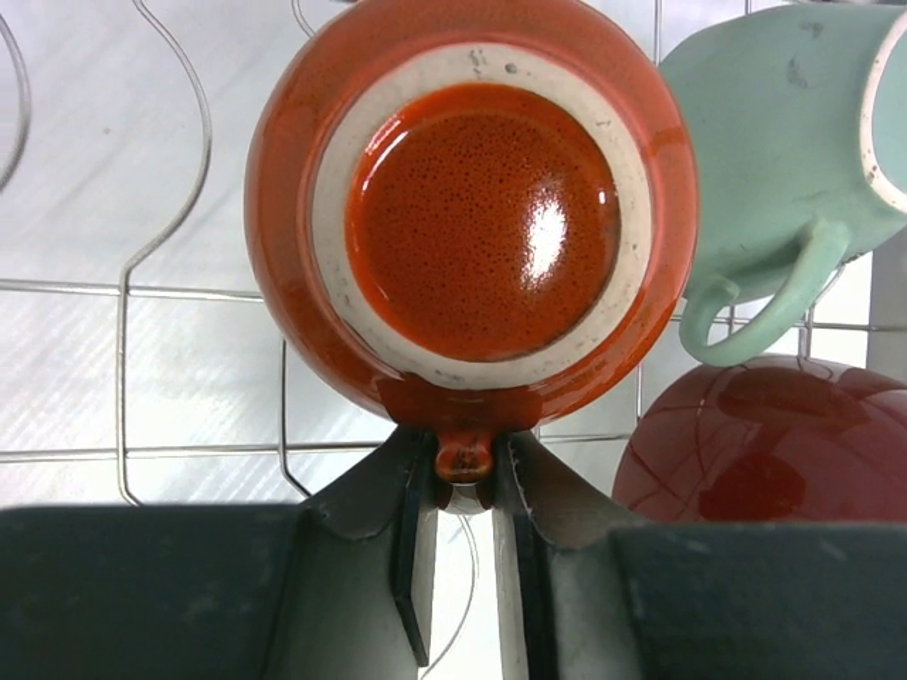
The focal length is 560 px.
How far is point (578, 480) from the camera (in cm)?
8.9
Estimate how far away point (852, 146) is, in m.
0.126
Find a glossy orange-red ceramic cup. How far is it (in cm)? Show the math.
Position in the image: (482, 213)
Endpoints: (310, 42), (633, 366)
Size in the image = sqrt((633 - 310)^2 + (366 - 42)^2) = 457 px
True size ≈ 8.3 cm
Depth = focal length * true size / size in the image = 560 * 8.3 / 457 = 10.2 cm
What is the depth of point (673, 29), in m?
0.184
